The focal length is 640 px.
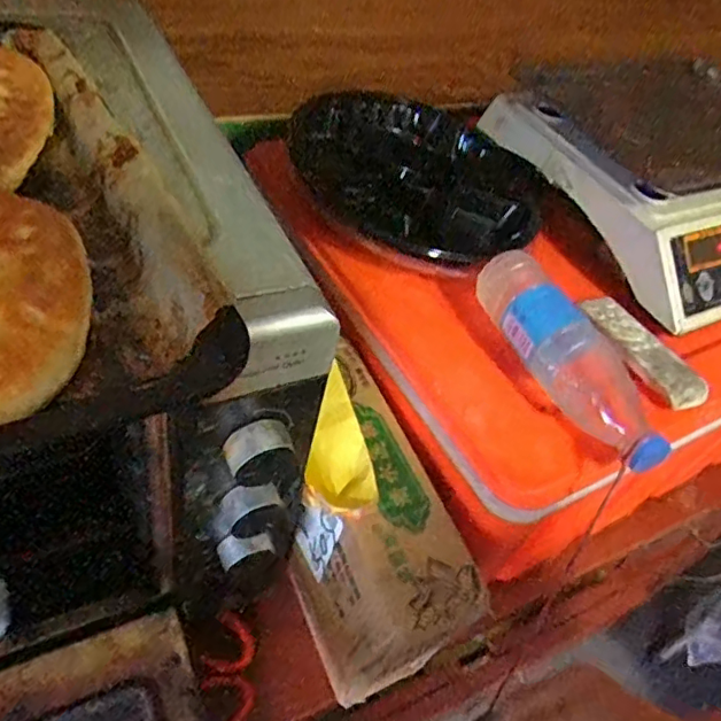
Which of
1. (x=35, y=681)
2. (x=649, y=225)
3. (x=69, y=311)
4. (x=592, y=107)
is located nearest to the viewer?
(x=69, y=311)

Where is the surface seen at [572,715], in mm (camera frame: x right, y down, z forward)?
(114, 192, 347)

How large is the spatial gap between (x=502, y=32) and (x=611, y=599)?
67.5 cm

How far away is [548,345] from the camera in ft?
1.69

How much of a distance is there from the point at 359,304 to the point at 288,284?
22.5 centimetres

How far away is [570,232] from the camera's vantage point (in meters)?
0.66

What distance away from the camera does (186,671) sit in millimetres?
516

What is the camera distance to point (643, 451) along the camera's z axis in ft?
1.48

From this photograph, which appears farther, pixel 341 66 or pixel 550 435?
pixel 341 66

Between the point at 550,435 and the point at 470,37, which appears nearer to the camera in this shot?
the point at 550,435

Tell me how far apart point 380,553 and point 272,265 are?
0.708ft

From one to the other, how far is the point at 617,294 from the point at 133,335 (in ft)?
1.67

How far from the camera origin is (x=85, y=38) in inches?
18.93

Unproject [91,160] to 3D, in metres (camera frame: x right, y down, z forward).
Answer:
(-0.145, -0.108, 0.347)

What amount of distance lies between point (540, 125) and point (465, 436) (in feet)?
1.33

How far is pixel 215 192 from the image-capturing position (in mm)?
380

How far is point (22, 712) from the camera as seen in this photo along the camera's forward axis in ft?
1.57

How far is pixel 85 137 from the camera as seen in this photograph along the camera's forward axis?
35.8 centimetres

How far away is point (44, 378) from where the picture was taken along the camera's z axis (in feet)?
0.82

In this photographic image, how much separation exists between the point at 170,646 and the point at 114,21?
1.631 ft

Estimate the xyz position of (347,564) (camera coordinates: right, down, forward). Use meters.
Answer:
(-0.010, 0.148, 0.467)

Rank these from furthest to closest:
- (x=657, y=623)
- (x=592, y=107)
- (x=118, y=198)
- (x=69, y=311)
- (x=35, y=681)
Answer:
(x=657, y=623)
(x=592, y=107)
(x=35, y=681)
(x=118, y=198)
(x=69, y=311)
